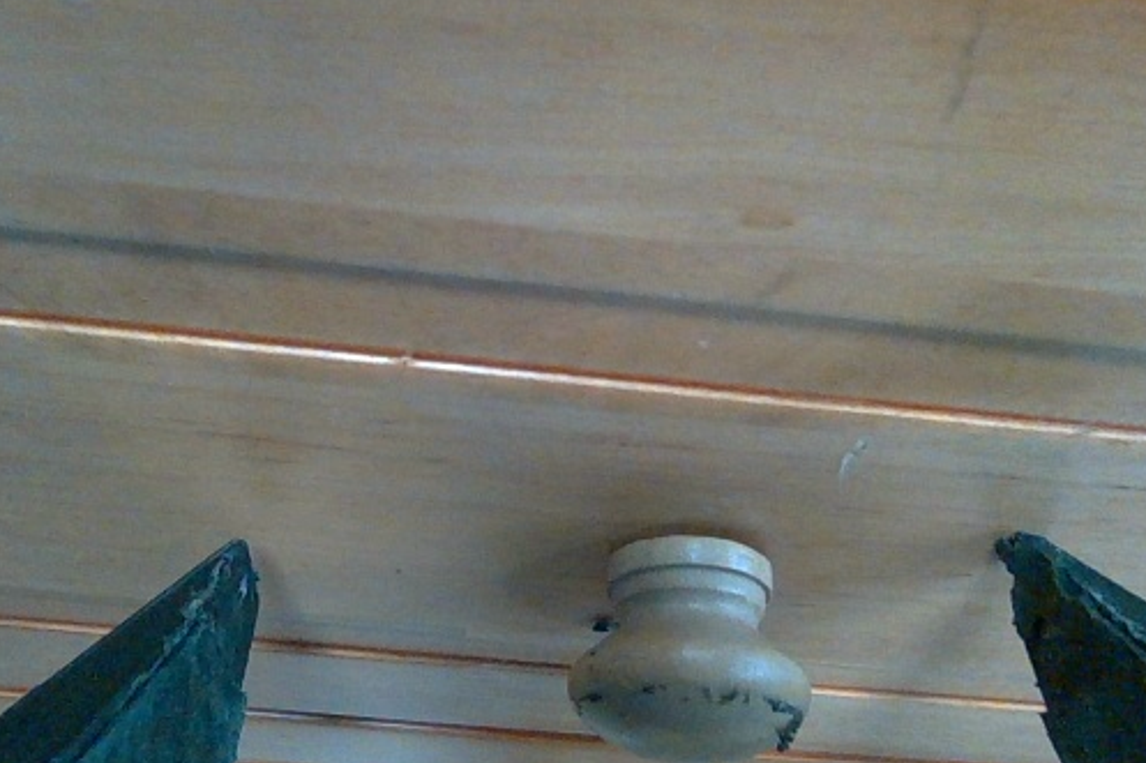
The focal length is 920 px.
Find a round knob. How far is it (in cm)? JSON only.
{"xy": [690, 685], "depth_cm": 8.7}
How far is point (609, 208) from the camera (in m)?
0.065
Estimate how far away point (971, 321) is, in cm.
7.2
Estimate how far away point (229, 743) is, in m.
0.093
